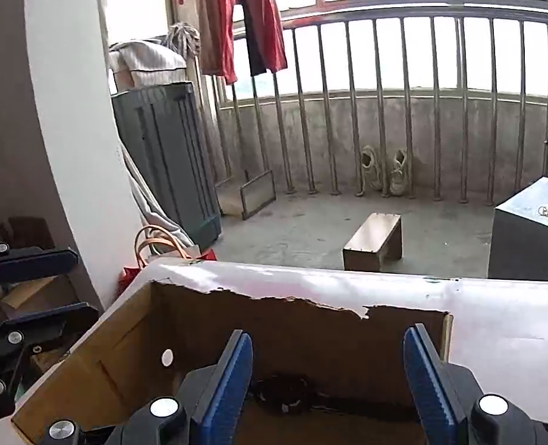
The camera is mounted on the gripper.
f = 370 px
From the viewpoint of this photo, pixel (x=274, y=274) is 0.56 m away.
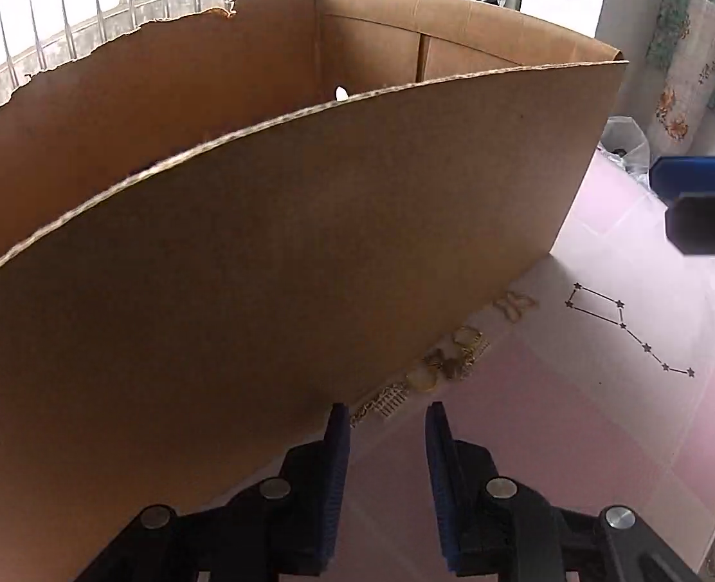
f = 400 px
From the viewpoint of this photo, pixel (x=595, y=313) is 0.18 m away.
